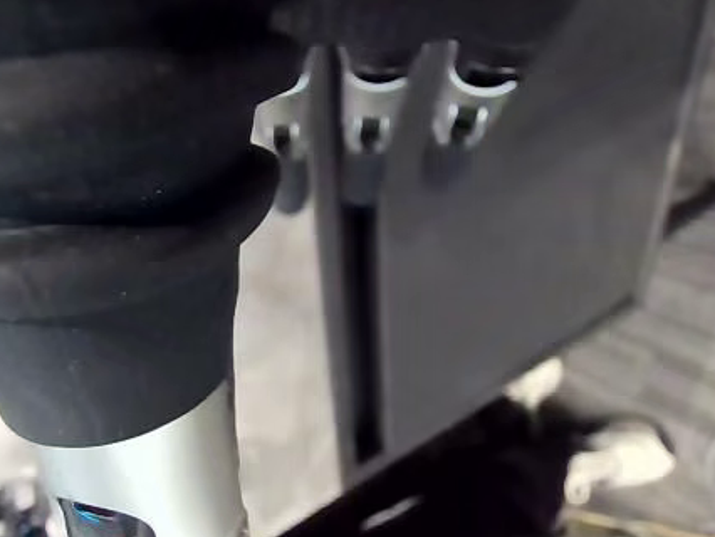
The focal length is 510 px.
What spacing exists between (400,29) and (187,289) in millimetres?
51

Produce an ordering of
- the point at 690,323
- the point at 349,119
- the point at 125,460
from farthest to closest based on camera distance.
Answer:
the point at 690,323, the point at 349,119, the point at 125,460

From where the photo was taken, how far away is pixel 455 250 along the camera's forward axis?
354 millimetres

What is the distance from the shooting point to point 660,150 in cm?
47.6

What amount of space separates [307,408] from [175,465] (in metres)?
0.264

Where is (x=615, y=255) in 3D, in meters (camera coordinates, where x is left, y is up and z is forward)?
(-0.247, 0.012, 0.500)

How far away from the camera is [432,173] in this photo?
7.51 inches

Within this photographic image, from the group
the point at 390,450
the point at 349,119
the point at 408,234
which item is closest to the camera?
the point at 349,119

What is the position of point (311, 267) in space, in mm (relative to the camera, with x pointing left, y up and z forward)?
(26, 1, 284)

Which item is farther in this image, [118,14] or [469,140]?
[469,140]

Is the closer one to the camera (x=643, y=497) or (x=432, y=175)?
(x=432, y=175)

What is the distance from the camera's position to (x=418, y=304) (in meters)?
0.353

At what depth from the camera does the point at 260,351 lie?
0.286 m

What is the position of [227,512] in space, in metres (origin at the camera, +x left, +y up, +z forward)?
(0.021, -0.039, 0.080)

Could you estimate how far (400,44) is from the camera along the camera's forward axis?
0.081 metres

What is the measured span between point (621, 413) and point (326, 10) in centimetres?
96.1

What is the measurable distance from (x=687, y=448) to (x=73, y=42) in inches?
38.19

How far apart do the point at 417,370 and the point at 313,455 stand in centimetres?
9.7

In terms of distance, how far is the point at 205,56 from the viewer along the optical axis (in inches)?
1.94

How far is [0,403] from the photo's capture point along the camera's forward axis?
0.064 m

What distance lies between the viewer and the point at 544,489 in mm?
850

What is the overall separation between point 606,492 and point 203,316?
108.9cm

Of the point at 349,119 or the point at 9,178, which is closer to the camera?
the point at 9,178
